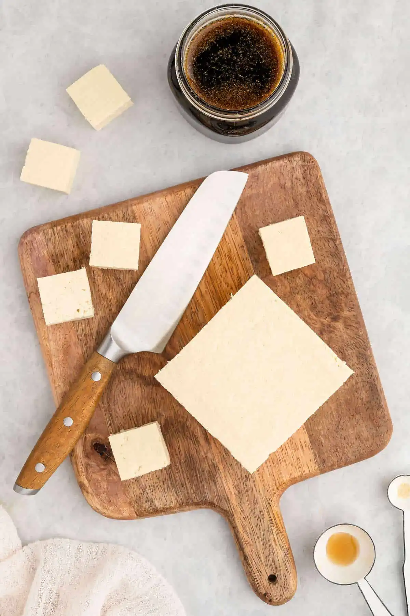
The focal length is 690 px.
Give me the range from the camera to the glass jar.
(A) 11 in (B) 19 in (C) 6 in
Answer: B
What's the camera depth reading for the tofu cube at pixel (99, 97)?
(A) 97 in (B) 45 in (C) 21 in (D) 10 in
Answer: C
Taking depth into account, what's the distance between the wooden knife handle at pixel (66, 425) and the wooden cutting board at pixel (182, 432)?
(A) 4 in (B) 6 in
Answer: A
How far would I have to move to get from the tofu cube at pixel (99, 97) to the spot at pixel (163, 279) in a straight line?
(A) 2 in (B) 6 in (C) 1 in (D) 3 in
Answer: B
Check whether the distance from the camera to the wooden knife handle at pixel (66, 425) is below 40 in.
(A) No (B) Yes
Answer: B
